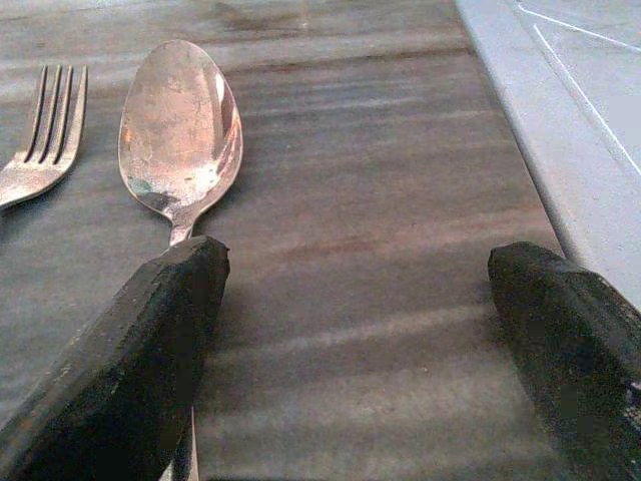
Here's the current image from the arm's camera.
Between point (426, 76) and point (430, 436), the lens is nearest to point (430, 436).
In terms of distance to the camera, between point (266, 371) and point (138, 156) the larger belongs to point (138, 156).
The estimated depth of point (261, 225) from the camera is 115 mm.
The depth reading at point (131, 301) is 67 mm.
